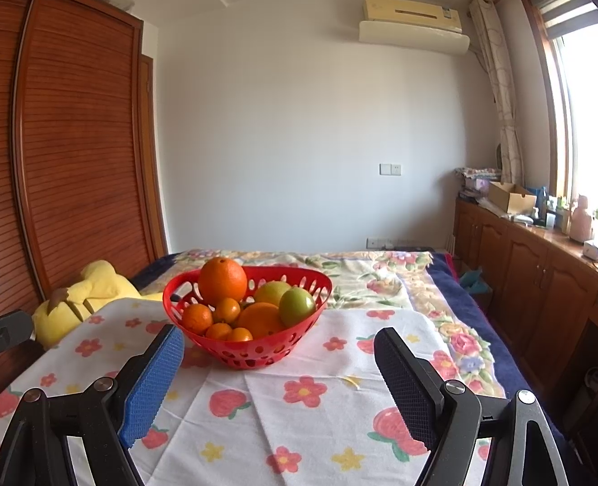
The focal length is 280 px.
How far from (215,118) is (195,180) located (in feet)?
1.822

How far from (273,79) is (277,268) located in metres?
1.913

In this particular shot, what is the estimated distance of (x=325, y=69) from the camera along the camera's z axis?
1.819m

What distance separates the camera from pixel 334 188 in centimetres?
211.2

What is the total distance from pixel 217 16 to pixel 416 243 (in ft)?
8.453

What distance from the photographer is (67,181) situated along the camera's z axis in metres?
0.743

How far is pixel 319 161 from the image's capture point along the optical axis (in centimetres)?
205.7

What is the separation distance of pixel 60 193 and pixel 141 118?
2.082 ft

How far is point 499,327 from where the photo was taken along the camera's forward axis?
4.346 feet

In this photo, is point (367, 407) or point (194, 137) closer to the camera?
point (367, 407)

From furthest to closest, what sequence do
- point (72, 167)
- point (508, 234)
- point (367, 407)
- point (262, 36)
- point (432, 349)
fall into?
point (262, 36) > point (508, 234) > point (72, 167) > point (432, 349) > point (367, 407)

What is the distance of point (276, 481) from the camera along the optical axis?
19.2 cm

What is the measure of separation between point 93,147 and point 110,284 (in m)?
0.616

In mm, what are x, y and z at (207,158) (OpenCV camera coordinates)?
(-738, -698, 2124)

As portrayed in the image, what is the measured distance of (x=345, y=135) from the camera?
197.2cm

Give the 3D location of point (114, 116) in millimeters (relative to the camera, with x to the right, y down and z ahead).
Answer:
(-819, -586, 961)

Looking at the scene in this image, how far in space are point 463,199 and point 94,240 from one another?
7.784 ft

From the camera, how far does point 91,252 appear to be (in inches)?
35.11

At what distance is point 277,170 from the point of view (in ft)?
6.922

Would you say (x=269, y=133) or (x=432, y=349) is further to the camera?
(x=269, y=133)

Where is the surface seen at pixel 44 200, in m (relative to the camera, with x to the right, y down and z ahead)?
(-0.855, -0.155, 0.639)

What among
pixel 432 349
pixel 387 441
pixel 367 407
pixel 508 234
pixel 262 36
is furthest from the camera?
pixel 262 36

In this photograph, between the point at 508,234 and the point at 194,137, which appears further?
the point at 194,137
